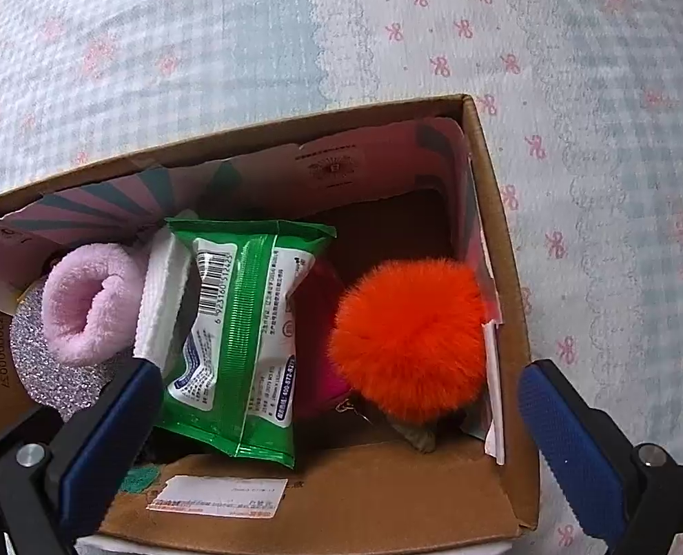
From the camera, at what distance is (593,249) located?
0.718ft

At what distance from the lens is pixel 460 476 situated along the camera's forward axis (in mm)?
168

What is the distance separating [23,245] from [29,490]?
0.253 metres

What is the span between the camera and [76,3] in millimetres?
308

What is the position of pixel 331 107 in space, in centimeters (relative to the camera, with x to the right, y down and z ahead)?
(-0.6, -10.8, 25.5)

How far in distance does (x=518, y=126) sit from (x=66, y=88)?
0.373m

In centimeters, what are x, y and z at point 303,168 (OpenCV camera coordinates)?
(-1.7, -4.8, 18.1)

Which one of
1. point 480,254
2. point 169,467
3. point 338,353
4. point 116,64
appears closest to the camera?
point 480,254

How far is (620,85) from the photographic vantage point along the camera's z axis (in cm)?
22.1

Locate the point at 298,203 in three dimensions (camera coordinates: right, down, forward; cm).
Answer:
(-2.2, -3.8, 21.7)

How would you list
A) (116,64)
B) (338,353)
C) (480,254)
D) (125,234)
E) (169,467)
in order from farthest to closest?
(116,64)
(125,234)
(169,467)
(338,353)
(480,254)

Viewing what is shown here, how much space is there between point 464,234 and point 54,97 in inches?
14.48

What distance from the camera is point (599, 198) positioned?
0.220 m

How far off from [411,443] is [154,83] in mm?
304

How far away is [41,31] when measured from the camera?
0.315 metres

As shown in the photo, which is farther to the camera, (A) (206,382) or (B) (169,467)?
(B) (169,467)

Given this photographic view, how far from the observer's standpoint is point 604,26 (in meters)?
0.224

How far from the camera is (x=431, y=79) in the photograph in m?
0.245

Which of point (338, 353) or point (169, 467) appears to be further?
point (169, 467)

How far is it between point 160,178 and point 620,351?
10.49 inches

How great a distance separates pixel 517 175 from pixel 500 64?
0.079 m

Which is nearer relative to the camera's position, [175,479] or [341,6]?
[175,479]

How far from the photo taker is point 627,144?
0.713 ft
